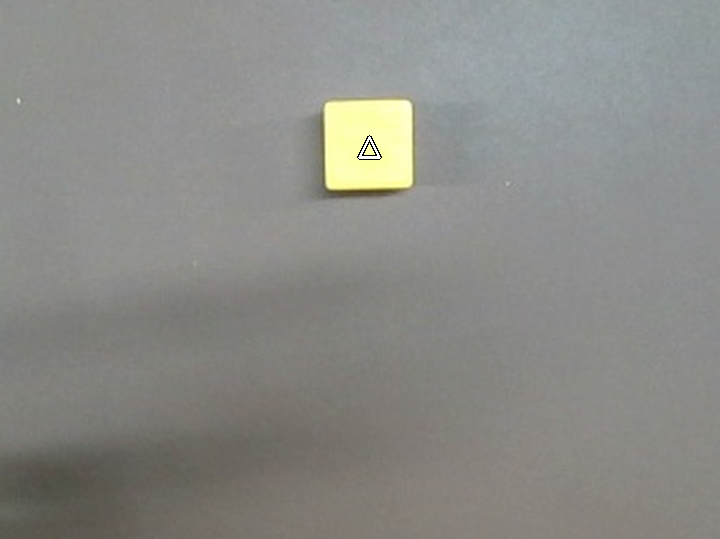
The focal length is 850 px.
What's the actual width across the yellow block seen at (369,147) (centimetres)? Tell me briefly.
5.4 centimetres, roughly.
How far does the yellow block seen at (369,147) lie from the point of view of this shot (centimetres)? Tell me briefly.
48.4 centimetres.
